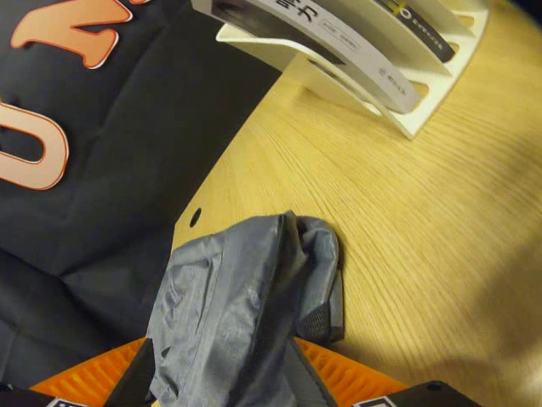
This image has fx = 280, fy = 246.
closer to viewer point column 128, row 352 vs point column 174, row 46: point column 128, row 352
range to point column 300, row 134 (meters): 0.424
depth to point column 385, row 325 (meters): 0.161
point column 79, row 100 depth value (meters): 0.493
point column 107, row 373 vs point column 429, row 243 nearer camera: point column 107, row 373
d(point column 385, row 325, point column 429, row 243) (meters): 0.071
